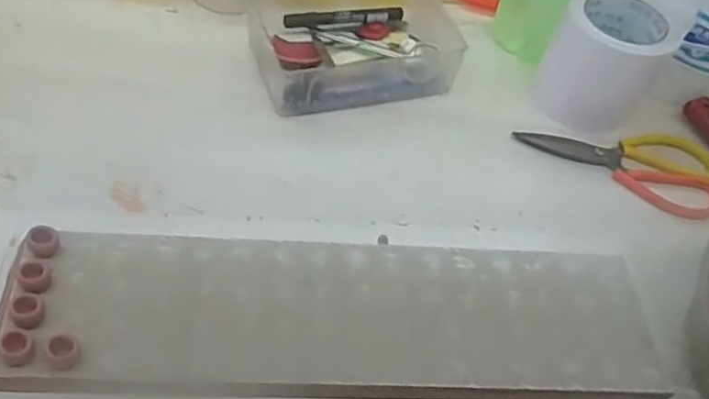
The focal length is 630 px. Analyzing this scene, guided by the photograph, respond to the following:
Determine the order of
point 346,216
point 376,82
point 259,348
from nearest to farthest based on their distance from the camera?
point 259,348 < point 346,216 < point 376,82

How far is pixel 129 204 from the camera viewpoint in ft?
1.71

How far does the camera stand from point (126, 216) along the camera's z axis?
511 mm

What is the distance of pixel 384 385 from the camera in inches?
16.85

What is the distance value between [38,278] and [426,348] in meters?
0.28

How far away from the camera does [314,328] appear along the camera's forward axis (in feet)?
1.48

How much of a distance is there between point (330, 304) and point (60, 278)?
0.637 ft

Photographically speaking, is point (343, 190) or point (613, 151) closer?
point (343, 190)

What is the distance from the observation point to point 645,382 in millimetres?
468

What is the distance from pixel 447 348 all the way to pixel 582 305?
121 mm

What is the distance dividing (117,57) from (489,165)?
1.292 feet

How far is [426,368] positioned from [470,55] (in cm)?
40.4

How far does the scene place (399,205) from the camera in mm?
571

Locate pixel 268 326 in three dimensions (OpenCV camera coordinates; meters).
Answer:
(-0.062, 0.091, 0.443)

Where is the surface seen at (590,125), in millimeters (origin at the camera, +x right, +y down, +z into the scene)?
(241, -75, 674)

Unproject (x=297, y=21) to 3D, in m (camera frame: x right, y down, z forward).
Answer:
(-0.062, -0.191, 0.685)

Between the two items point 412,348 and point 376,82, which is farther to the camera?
point 376,82

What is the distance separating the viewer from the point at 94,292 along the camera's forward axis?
1.423 feet

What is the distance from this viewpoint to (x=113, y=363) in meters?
0.41

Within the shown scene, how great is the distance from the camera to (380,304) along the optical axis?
0.47 metres

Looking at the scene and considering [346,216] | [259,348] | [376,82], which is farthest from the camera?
[376,82]

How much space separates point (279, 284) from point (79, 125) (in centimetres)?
26.9
